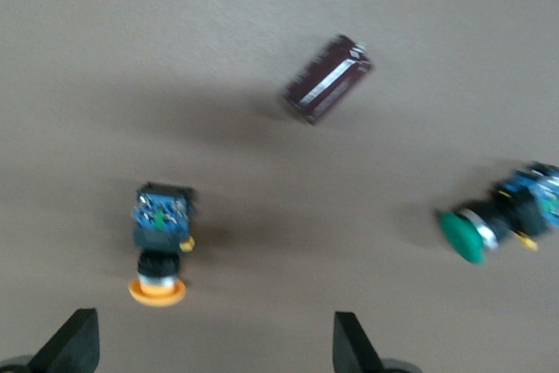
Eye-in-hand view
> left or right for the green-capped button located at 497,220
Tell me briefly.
The answer is right.
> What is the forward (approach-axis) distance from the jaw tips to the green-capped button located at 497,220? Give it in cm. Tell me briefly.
I'd say 9.6 cm.
